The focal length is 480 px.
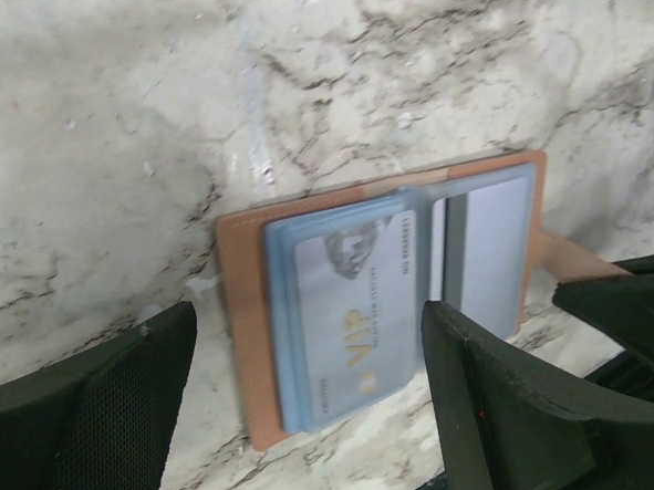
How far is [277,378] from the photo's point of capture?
189 millimetres

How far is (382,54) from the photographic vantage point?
175 mm

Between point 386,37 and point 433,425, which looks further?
point 433,425

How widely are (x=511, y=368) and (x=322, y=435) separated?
0.154 metres

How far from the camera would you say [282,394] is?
0.626 feet

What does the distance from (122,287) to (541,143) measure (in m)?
0.201

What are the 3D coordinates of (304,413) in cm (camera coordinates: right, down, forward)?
(-0.9, 6.9, 19.7)

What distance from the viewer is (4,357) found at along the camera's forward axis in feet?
0.467

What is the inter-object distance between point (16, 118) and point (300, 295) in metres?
0.103

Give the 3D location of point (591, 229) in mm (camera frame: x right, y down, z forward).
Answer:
(159, -9, 285)

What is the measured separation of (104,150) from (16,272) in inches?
1.69

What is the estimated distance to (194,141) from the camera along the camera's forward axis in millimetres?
151

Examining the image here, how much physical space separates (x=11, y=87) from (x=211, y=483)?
163 millimetres

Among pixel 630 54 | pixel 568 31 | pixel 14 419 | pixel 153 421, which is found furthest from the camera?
pixel 630 54

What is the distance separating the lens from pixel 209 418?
0.615ft

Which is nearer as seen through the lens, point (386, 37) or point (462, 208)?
point (386, 37)

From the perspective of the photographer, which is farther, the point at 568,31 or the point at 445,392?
the point at 568,31

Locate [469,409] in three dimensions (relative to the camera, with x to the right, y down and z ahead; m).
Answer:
(0.030, 0.035, 0.101)

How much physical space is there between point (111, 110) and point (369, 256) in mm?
104

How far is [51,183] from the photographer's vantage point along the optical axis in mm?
134

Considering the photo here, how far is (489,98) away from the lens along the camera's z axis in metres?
0.209

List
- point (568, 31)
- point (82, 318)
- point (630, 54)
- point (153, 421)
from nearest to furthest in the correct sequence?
point (153, 421)
point (82, 318)
point (568, 31)
point (630, 54)

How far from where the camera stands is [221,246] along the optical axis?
0.164m
